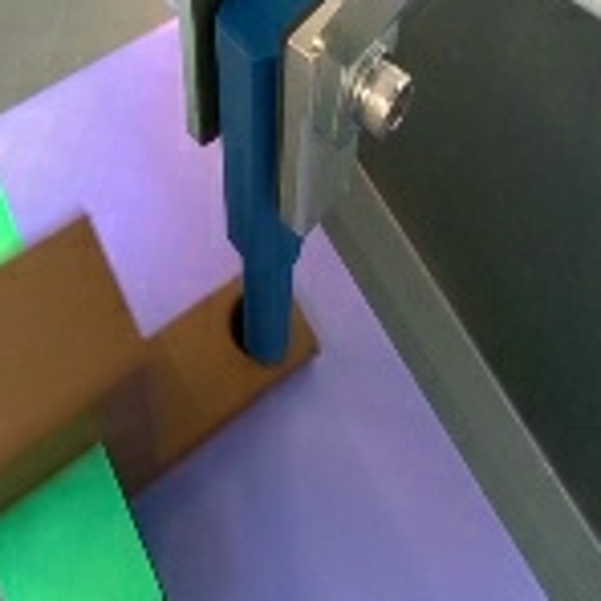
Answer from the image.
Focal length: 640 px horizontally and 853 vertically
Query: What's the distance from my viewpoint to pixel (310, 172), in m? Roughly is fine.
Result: It's about 0.13 metres away.
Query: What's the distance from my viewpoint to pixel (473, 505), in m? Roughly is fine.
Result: It's about 0.21 metres away.
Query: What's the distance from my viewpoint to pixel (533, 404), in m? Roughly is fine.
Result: It's about 0.27 metres away.
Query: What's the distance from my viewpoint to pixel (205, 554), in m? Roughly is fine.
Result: It's about 0.19 metres away.
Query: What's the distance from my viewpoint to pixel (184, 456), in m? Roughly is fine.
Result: It's about 0.20 metres away.
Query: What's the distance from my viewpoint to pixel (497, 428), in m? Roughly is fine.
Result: It's about 0.28 metres away.
